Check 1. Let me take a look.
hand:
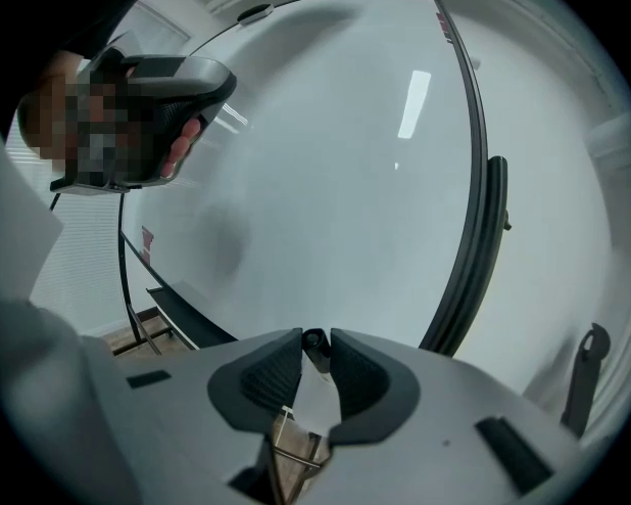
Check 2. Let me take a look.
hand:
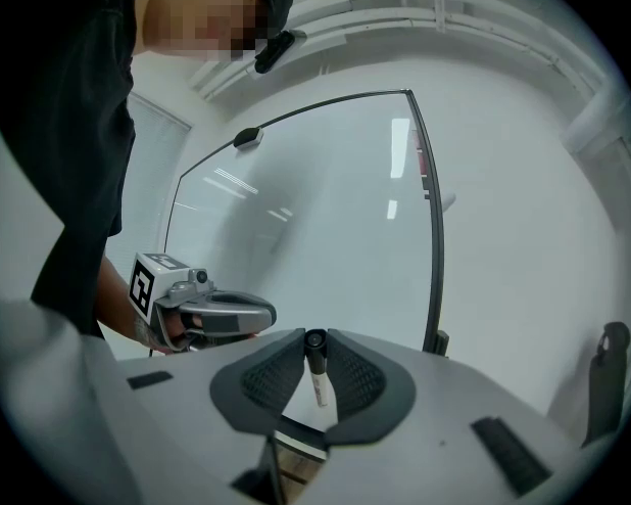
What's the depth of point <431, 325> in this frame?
0.210 m.
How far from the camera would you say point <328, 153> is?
0.330 m.
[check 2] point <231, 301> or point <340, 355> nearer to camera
Point <340, 355>.
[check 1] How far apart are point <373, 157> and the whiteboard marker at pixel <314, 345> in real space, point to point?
0.178 m.
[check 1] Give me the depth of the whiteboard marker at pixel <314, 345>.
0.101 m.
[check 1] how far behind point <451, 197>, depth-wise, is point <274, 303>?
0.067 m.
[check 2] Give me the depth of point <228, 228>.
0.455 m.
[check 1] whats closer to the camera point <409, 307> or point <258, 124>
Point <409, 307>.
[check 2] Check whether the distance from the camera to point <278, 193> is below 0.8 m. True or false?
True.
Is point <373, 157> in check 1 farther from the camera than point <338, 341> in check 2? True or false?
True.
